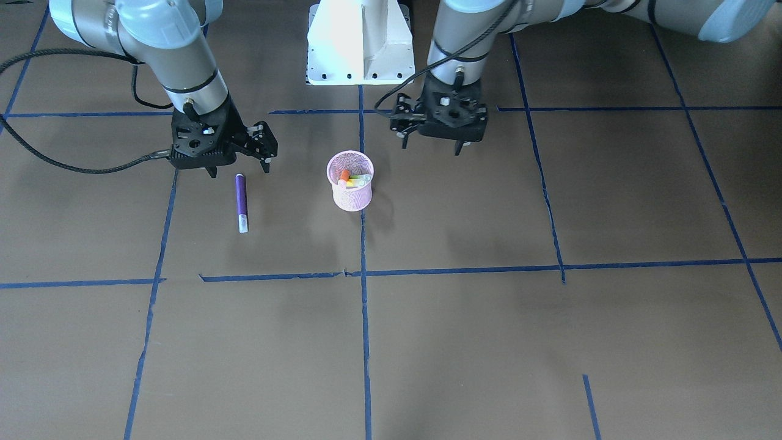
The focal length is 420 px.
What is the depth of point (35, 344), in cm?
75.2
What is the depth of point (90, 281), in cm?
80.7
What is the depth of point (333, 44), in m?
1.052
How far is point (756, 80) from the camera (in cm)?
109.6
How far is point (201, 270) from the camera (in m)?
0.821
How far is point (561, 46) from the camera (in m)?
1.117
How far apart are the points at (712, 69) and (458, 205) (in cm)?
81.3
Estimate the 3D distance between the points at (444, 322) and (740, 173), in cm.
78.5
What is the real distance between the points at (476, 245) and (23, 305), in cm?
86.9
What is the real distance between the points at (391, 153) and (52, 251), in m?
0.707
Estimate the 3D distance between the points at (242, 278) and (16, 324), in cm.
40.2
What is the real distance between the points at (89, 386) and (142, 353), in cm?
9.6
